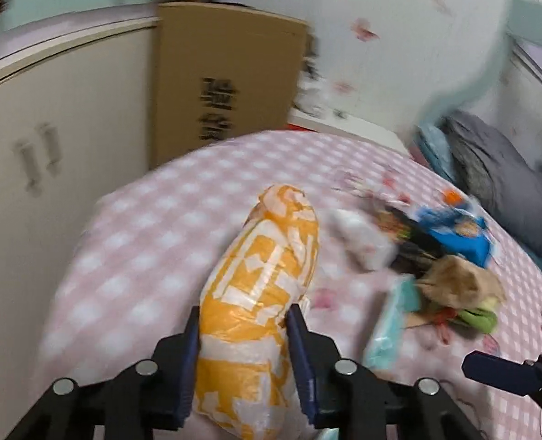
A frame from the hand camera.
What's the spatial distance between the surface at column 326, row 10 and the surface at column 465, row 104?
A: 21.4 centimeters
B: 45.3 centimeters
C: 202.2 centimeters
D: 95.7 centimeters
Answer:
D
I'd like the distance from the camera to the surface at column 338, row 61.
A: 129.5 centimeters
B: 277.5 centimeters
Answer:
A
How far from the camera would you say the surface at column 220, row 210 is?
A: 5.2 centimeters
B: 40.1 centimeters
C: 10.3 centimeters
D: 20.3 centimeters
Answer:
D
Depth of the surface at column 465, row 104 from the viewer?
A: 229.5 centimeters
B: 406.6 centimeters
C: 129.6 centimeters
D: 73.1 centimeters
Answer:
C
